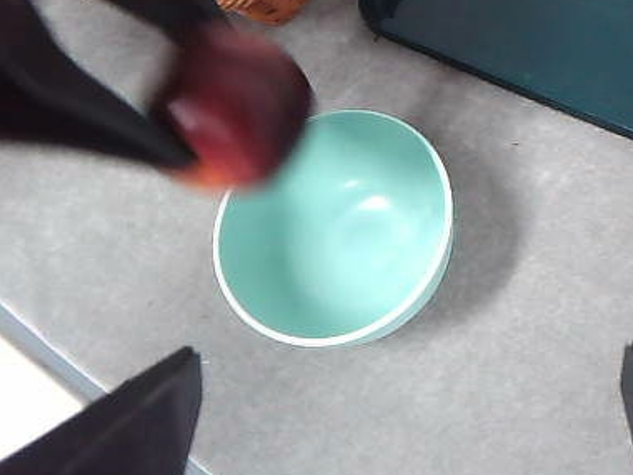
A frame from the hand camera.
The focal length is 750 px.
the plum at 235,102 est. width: 44 mm
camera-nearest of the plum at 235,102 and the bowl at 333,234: the plum
